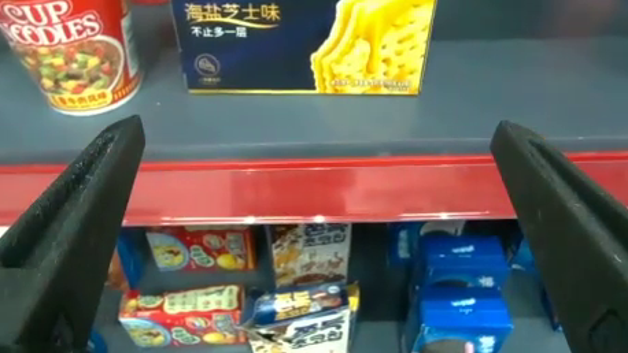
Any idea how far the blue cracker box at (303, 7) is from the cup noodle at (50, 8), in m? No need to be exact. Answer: 0.14 m
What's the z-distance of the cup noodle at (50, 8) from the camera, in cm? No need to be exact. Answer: 23 cm
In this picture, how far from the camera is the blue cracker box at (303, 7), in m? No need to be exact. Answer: 0.26 m
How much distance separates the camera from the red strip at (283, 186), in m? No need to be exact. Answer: 0.27 m
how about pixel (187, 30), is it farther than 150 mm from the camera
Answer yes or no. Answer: Yes
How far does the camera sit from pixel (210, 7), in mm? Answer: 260 mm
